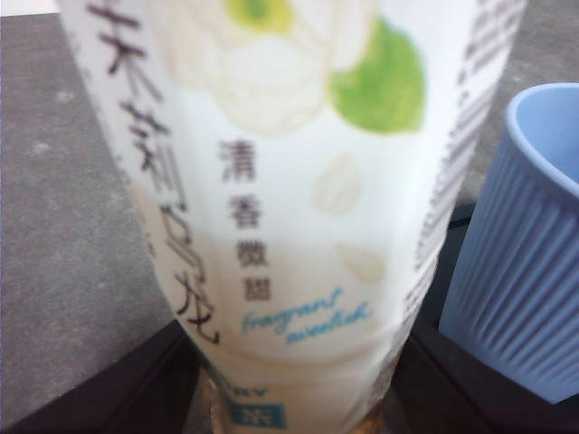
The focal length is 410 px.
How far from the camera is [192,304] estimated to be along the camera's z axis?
0.227 feet

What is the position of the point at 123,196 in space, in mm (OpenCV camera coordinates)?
(-103, -13, 245)

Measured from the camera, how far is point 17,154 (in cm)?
26.6

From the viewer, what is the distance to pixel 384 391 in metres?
0.10

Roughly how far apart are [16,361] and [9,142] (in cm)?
16.8

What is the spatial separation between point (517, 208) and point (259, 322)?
86 mm

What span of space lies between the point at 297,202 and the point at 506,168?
0.297 feet

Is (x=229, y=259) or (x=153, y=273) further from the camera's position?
(x=153, y=273)

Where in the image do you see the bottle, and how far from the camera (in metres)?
(290, 209), 0.051 metres

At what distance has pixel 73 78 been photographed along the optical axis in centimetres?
33.9

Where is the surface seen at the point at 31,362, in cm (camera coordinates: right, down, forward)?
(-11.0, 6.0, 17.1)

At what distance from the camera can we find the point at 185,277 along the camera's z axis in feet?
0.21

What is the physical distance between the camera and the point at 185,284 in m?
0.07

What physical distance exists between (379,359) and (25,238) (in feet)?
0.69

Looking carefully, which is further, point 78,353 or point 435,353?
point 78,353

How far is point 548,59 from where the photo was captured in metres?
0.44

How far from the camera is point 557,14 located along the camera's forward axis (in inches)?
21.82
